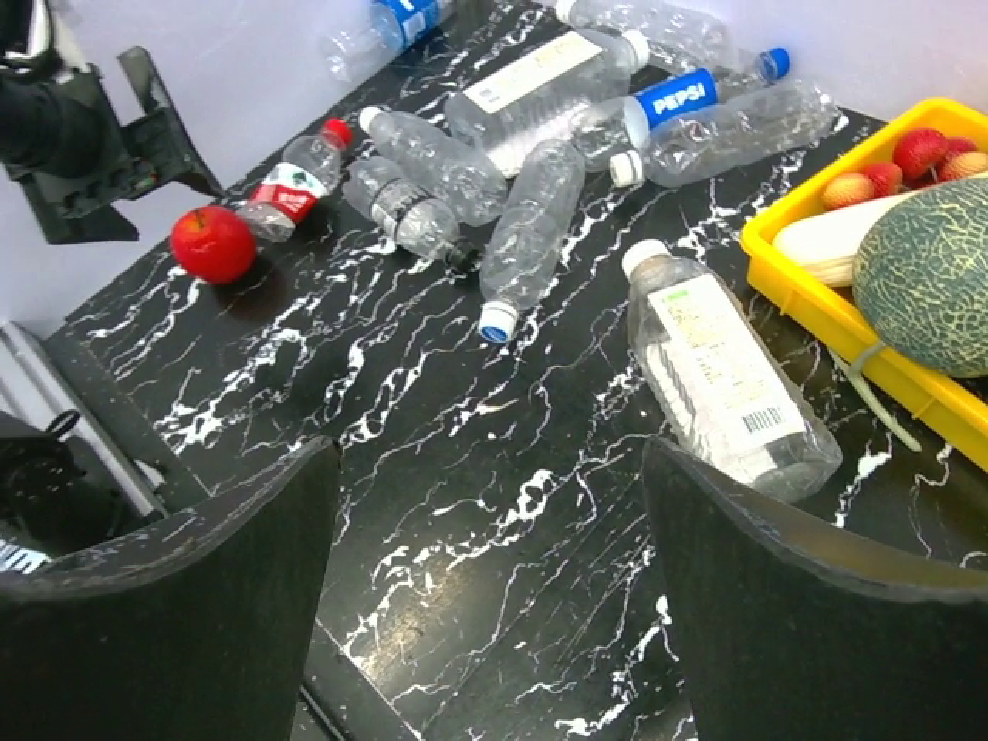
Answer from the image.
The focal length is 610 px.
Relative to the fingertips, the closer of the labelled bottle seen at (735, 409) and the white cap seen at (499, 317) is the labelled bottle.
